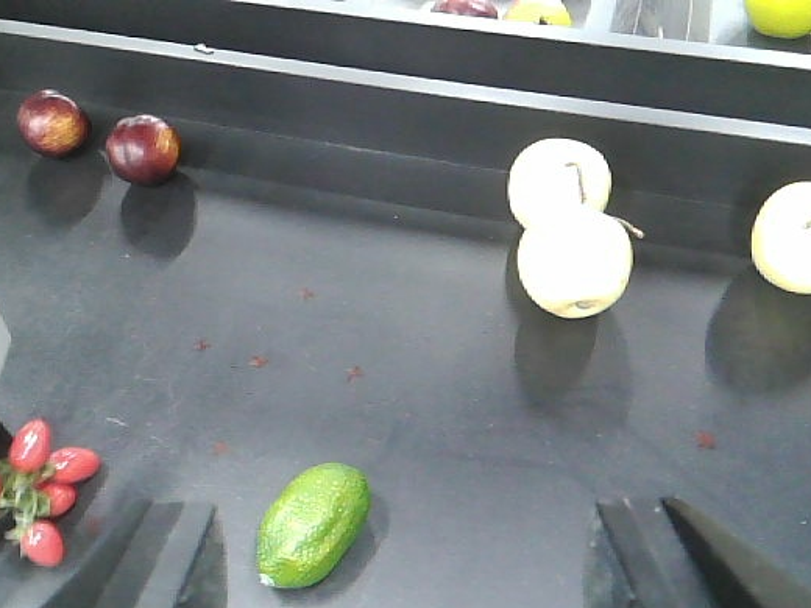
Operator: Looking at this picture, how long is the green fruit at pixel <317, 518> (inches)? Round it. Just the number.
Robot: 3
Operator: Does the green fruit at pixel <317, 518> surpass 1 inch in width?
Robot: Yes
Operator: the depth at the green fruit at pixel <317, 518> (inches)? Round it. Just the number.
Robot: 17
